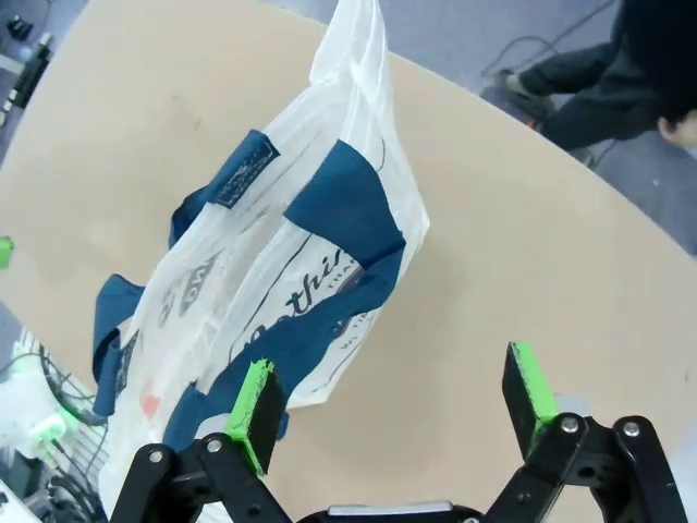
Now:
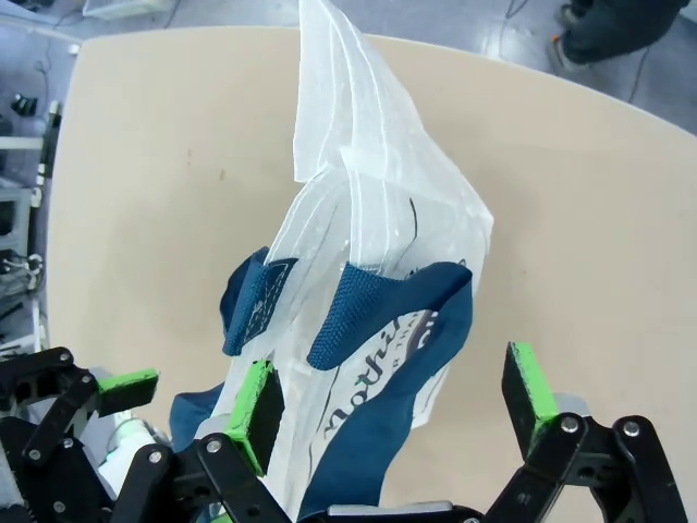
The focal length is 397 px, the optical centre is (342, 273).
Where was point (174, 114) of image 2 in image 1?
[173, 61]
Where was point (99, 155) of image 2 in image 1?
[89, 78]
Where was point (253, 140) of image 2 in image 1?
[237, 101]
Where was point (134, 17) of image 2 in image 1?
out of view
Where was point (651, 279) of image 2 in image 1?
[564, 311]
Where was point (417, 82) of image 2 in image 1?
[397, 92]
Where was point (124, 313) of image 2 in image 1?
[62, 233]
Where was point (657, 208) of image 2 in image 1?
[581, 251]
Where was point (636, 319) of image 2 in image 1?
[544, 345]
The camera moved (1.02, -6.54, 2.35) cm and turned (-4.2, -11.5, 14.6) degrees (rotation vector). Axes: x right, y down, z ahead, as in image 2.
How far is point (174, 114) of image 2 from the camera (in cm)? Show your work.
Match in image 1: (173, 61)
Lens distortion: too large to triangulate
Estimated depth ~ 48.1 cm
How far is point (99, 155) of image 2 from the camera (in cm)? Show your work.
Match in image 1: (89, 78)
Lens distortion: too large to triangulate
Estimated depth ~ 53.7 cm
